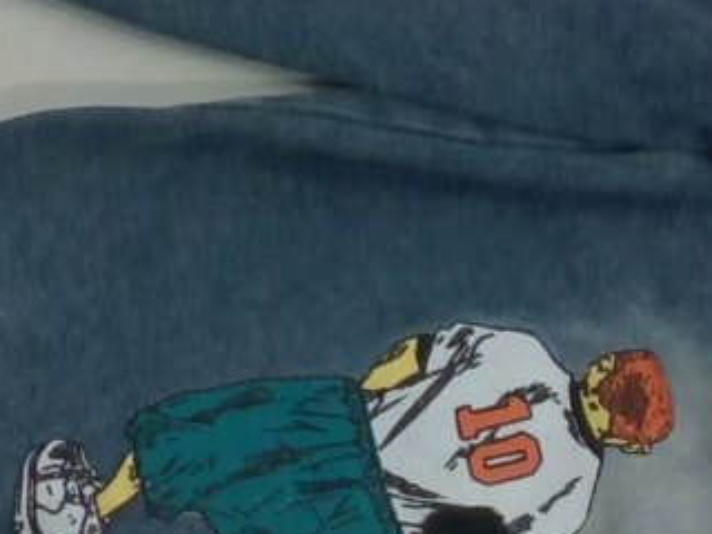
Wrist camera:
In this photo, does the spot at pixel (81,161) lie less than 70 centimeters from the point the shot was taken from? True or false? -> true
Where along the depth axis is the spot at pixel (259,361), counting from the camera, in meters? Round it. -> 0.29 meters
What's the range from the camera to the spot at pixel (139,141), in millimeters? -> 293 millimeters
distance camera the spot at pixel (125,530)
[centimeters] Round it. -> 28 centimeters
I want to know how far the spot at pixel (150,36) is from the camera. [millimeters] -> 305 millimeters
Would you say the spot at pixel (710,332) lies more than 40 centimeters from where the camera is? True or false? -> false
